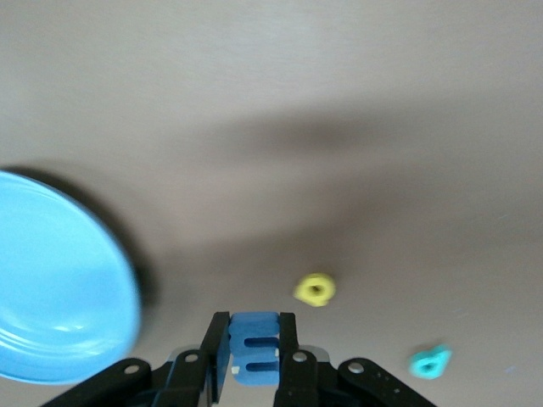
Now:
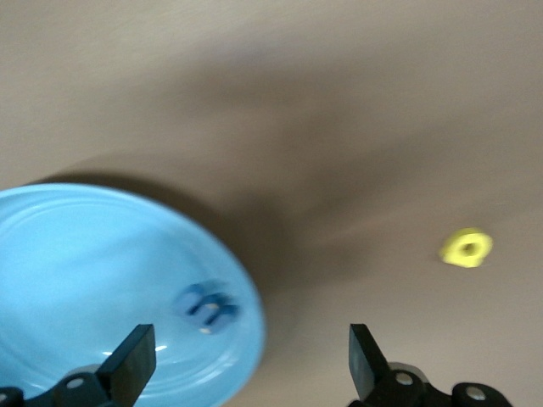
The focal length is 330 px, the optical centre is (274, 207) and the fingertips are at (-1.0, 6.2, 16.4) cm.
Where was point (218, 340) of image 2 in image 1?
[109, 321]
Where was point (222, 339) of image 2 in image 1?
[111, 321]
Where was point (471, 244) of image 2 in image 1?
[319, 286]
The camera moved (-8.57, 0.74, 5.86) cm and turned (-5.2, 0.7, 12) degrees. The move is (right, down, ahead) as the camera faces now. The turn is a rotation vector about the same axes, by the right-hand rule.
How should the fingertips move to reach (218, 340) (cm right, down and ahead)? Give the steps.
Same point in image 1: (109, 321)
Lens distortion: small
With the camera's turn undone = (109, 321) rotated by (5.2, -0.7, -12) degrees = (133, 320)
Shift in x = 133 − 218 = -85 px
Pixels from centre = 133 − 274 = -141 px
Depth = (focal length × move right − pixels from centre × move ahead) / shift = (330 × (-8.57) − (-141) × 5.86) / (-85) = (-2828.1 − (-826.26)) / (-85) = -2001.84 / (-85) = 23.6 cm
Right of the camera = (x − centre x) × depth / focal length = (218 − 274) × 23.6 / 330 = -4.0 cm
Down from the camera = (y − centre y) × depth / focal length = (340 − 207) × 23.6 / 330 = 9.5 cm
Offset = (right, down, depth) − fingertips = (-4.0, 9.5, 23.6) − (-1.0, 6.2, 16.4) = (-3.0, 3.3, 7.2) cm
Between the fingers? no
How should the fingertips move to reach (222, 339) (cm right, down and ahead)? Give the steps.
Same point in image 1: (111, 321)
Lens distortion: small
With the camera's turn undone = (111, 321) rotated by (5.2, -0.7, -12) degrees = (135, 320)
Shift in x = 135 − 222 = -87 px
Pixels from centre = 135 − 274 = -139 px
Depth = (focal length × move right − pixels from centre × move ahead) / shift = (330 × (-8.57) − (-139) × 5.86) / (-87) = (-2828.1 − (-814.54)) / (-87) = -2013.56 / (-87) = 23.1 cm
Right of the camera = (x − centre x) × depth / focal length = (222 − 274) × 23.1 / 330 = -3.6 cm
Down from the camera = (y − centre y) × depth / focal length = (339 − 207) × 23.1 / 330 = 9.2 cm
Offset = (right, down, depth) − fingertips = (-3.6, 9.2, 23.1) − (-1.0, 6.2, 16.4) = (-2.6, 3.0, 6.7) cm
Between the fingers? no
